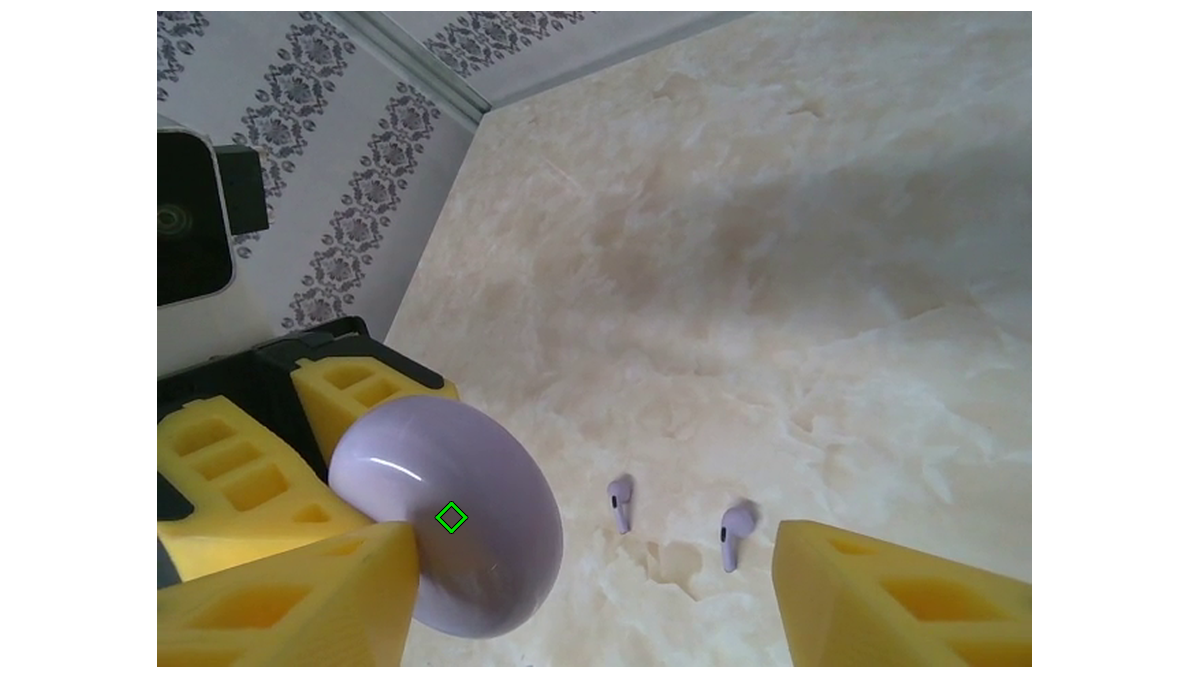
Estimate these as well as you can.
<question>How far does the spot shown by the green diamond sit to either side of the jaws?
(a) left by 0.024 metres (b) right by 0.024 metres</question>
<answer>a</answer>
